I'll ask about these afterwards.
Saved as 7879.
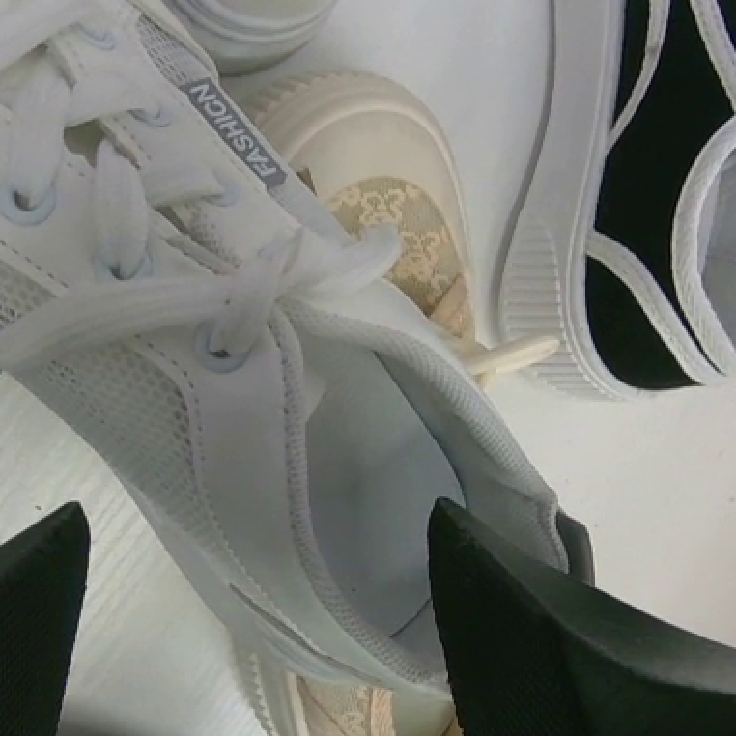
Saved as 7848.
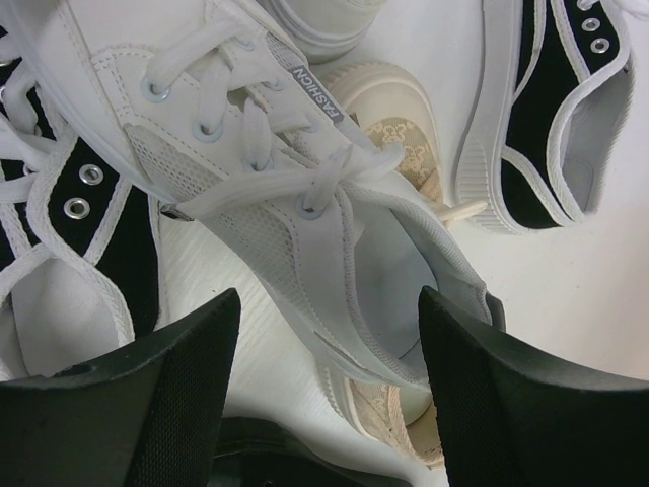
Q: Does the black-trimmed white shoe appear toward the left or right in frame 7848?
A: right
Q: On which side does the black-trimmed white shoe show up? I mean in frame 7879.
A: right
